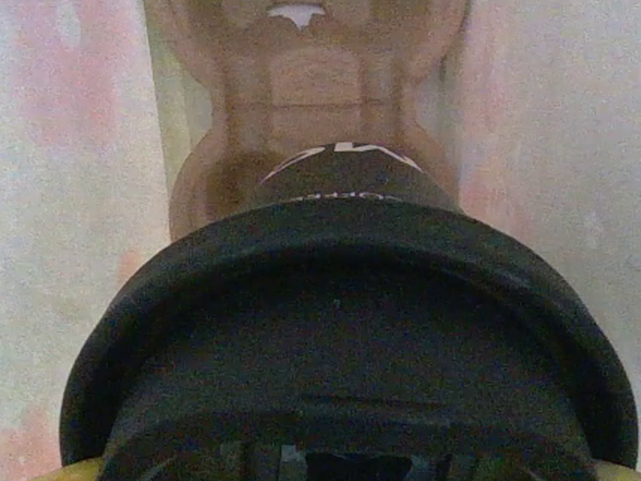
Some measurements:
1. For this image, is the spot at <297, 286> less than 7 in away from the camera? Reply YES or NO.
YES
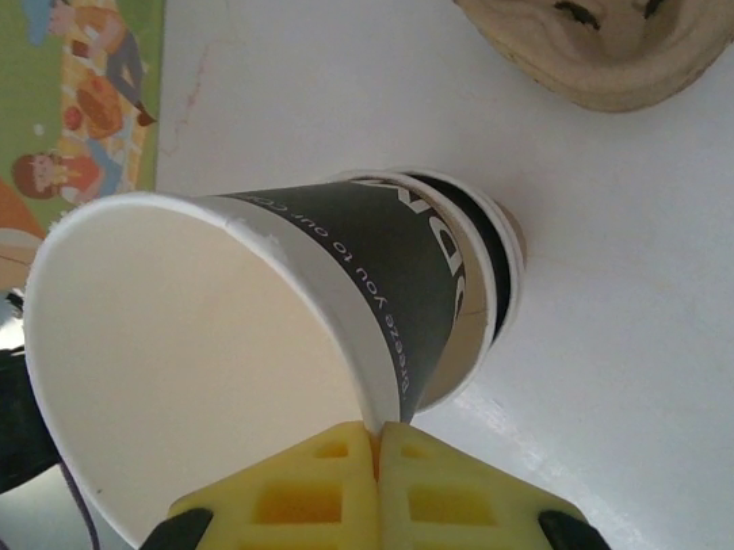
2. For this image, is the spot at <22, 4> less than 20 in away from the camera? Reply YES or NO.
YES
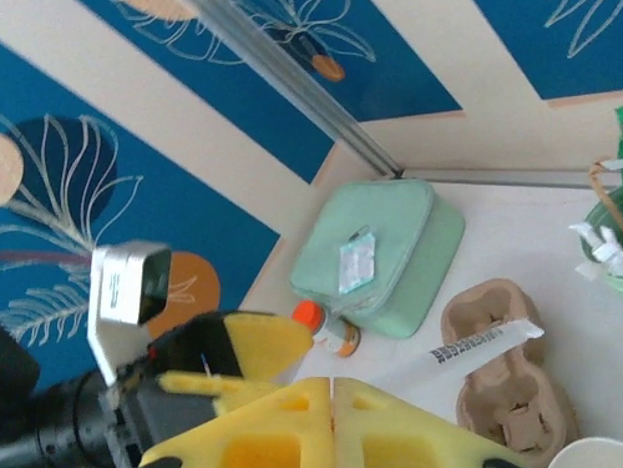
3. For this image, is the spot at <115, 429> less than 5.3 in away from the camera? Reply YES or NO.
NO
